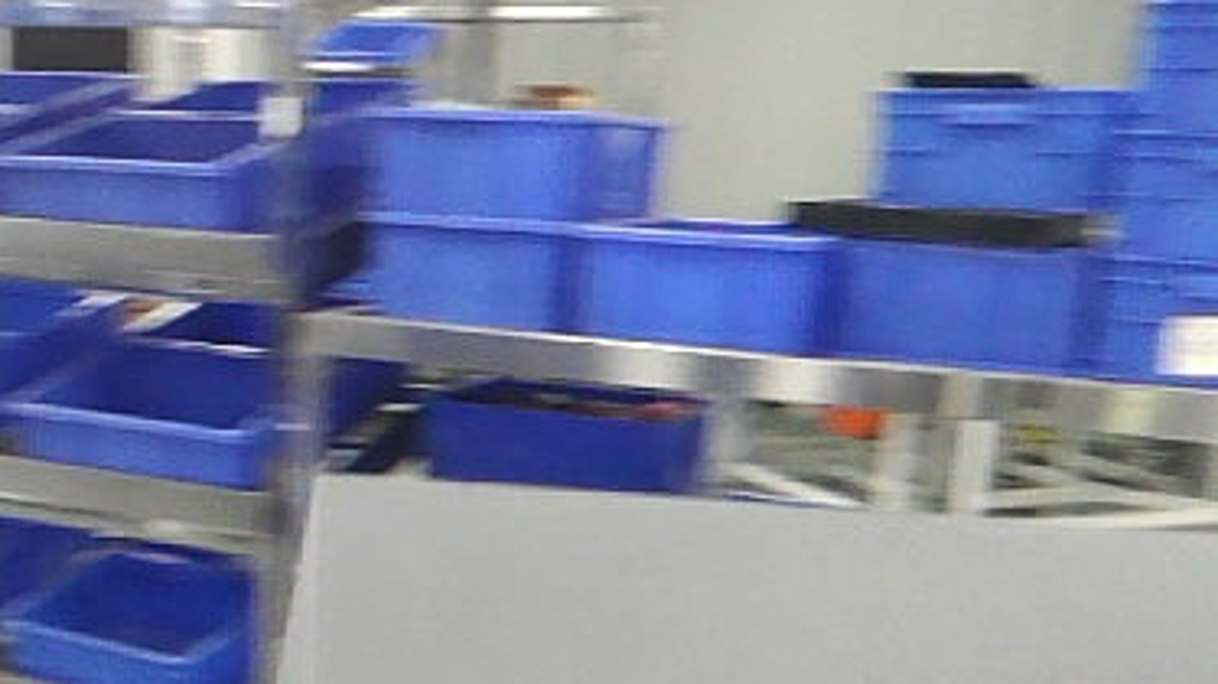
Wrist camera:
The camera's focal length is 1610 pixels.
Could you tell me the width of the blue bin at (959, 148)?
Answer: approximately 0.15 meters
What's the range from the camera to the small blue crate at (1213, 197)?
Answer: approximately 2.03 meters
